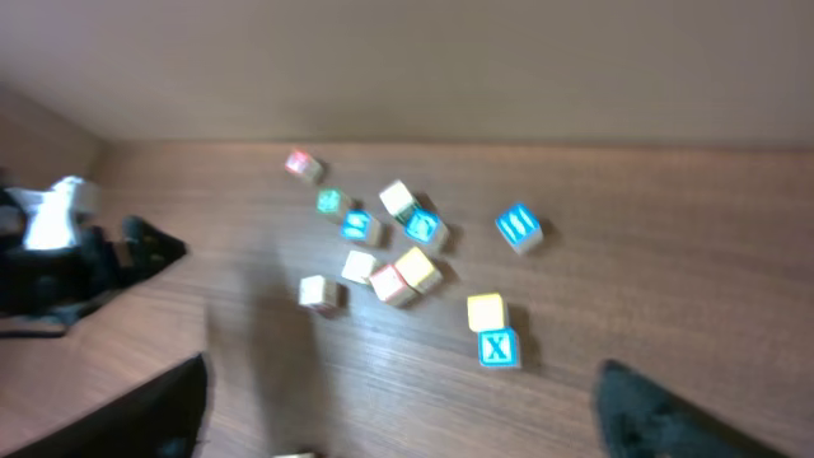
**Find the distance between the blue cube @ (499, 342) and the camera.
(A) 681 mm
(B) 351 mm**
B

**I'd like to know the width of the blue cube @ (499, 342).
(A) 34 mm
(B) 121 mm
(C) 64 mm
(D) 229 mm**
A

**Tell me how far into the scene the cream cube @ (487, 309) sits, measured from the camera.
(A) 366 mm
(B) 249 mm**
A

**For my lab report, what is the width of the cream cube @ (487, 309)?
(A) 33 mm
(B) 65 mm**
A

